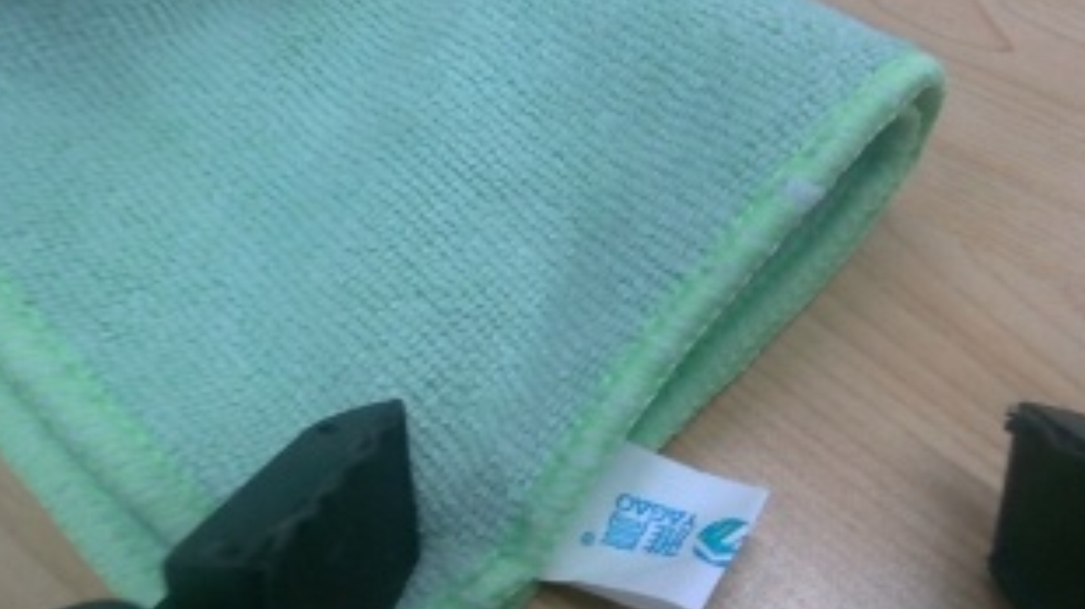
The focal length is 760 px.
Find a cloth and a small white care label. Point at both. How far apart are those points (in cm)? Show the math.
Cloth: at (288, 201), depth ≈ 10.8 cm
Small white care label: at (663, 523), depth ≈ 8.8 cm
Offset across the image ≈ 6.8 cm
Depth offset = 10.8 − 8.8 = 2.0 cm
Distance = √(offset across the image² + depth offset²) = √(6.8² + 2.0²) = 7.1 cm
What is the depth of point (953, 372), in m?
0.115
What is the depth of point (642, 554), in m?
0.087
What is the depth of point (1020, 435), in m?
0.083
